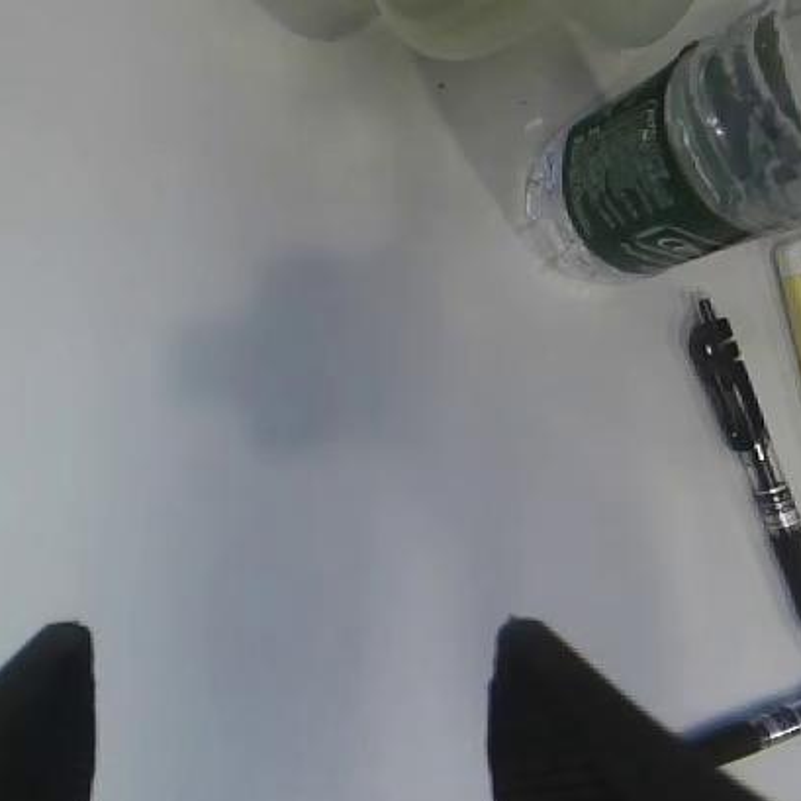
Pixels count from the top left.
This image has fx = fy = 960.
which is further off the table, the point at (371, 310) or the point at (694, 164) The point at (694, 164).
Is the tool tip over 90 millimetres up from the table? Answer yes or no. Yes.
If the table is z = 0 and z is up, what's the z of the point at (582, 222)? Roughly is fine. 33 millimetres.
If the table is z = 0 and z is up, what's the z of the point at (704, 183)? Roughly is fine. 85 millimetres.
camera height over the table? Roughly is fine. 300 millimetres.
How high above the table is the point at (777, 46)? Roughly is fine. 113 millimetres.
